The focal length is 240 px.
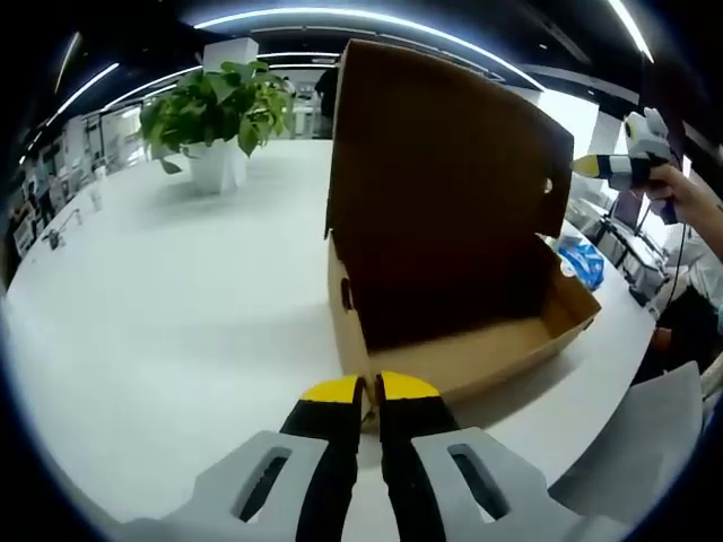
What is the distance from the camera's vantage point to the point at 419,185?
202 millimetres

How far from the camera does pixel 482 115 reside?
17.2 cm

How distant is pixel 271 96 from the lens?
0.399m

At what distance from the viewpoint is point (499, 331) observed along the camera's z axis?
0.809 ft

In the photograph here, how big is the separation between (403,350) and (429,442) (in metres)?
0.168

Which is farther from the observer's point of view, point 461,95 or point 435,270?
point 435,270

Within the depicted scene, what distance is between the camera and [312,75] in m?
4.487

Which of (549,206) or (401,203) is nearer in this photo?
(401,203)

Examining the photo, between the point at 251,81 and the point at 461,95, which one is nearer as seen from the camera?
the point at 461,95

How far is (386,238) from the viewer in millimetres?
225

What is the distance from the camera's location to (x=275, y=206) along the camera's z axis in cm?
41.6

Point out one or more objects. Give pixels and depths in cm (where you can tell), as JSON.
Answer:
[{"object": "brown cardboard shoe box", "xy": [475, 339], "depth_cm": 23.8}, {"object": "potted plant", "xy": [215, 107], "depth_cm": 28.5}, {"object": "blue packet", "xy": [582, 262]}, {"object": "white table", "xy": [170, 316], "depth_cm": 20.1}]

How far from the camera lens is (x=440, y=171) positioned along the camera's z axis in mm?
198

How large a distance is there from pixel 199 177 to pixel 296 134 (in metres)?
3.167

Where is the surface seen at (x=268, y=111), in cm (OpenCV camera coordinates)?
(-22.5, -34.8, 40.9)

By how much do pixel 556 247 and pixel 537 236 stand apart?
238 mm

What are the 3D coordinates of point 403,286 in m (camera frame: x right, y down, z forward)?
(0.038, 0.020, 0.267)

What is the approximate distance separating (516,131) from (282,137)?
3099 millimetres
